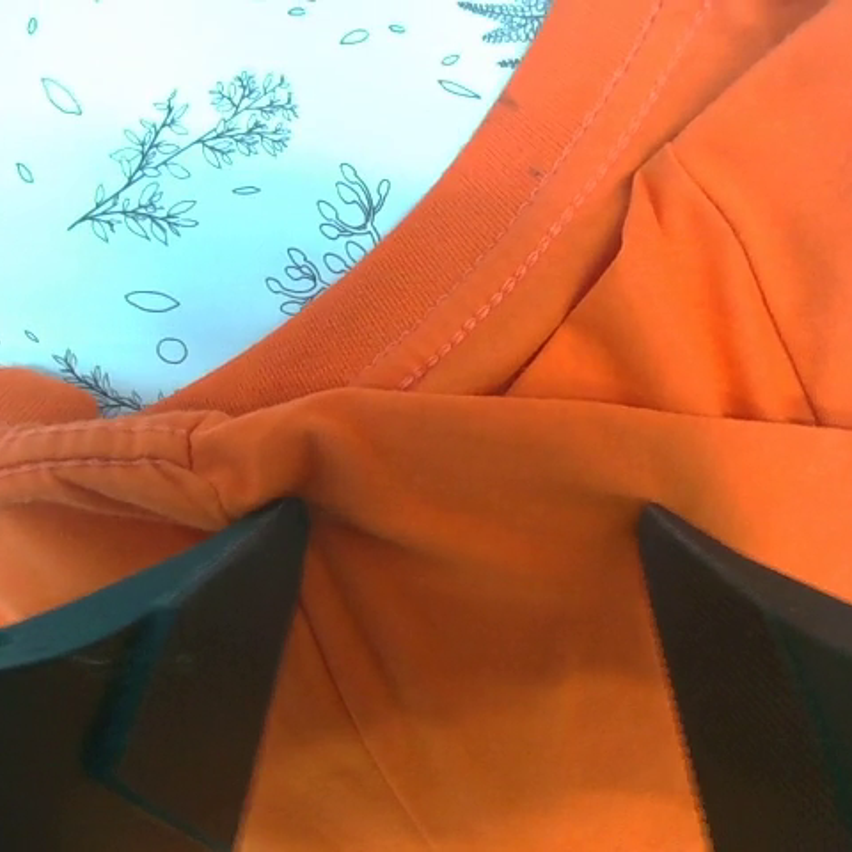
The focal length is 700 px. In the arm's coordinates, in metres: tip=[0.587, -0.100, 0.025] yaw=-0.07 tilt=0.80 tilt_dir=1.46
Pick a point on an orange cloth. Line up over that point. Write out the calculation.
Orange cloth: pixel (712, 279)
Going straight down, the gripper lands at: (466, 516)
Error right in the picture ≈ 0.050 m
Error up in the picture ≈ 0.050 m
Picture right, in the arm's axes = (cos(yaw), sin(yaw)) = (cos(-0.07), sin(-0.07)) = (0.998, -0.070)
Picture up, in the arm's axes = (-sin(yaw), cos(yaw)) = (0.070, 0.998)
Move = error right × picture right + error up × picture up = 0.050 × (0.998, -0.070) + 0.050 × (0.070, 0.998) = (0.053, 0.046) m
Goal = tip + move = (0.587, -0.100) + (0.053, 0.046) = (0.640, -0.054) m
Length of the move = √(0.053² + 0.046²) = 0.070 m
Lined up before the move (within 0.02 m)? 0.070 ≥ 0.02, so no
